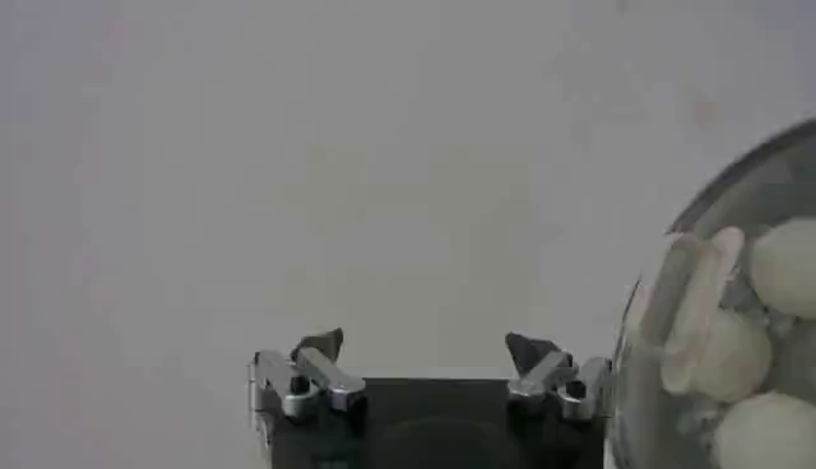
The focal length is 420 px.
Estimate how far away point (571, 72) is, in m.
0.621
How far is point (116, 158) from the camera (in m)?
0.634
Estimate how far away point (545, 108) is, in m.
0.622
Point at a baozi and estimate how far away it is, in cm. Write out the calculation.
Location: (786, 269)
Edge pixels: (782, 223), (782, 312)
Size in pixels = 312 − 223 = 89 px
Physical size ≈ 6.9 cm
Distance = focal length × physical size / size in pixels = 420 × 6.9 / 89 = 32.6 cm
